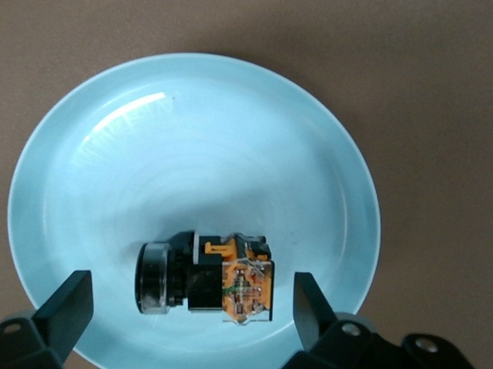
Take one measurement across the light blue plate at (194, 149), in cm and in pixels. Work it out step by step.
Real size ~ 18.0 cm
Edges: (8, 211), (379, 211)
Size in the image = 379 - 8 = 371 px
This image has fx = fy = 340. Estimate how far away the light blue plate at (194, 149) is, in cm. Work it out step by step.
Depth = focal length * real size / size in the image = 340 * 18.0 / 371 = 16.5 cm
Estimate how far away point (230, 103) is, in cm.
16.6
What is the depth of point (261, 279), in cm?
16.2
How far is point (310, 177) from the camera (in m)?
0.173
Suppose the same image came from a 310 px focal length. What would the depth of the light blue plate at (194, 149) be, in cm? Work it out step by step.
Depth = focal length * real size / size in the image = 310 * 18.0 / 371 = 15.0 cm
